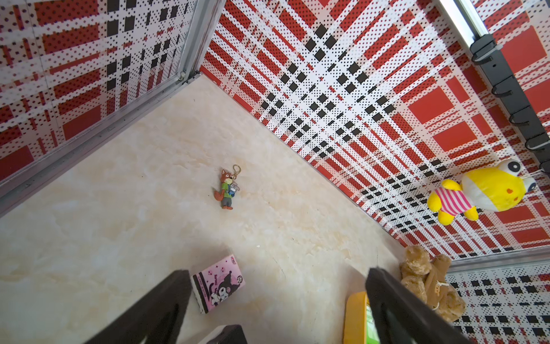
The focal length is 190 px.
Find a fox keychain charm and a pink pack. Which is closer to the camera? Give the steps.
Fox keychain charm: pixel (224, 196), depth ≈ 39.3 cm
Pink pack: pixel (216, 282), depth ≈ 30.5 cm
Comparison: 30.5 < 39.3
Closer: pink pack
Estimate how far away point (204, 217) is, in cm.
36.6
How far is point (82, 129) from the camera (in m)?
0.345
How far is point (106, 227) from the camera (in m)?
0.277
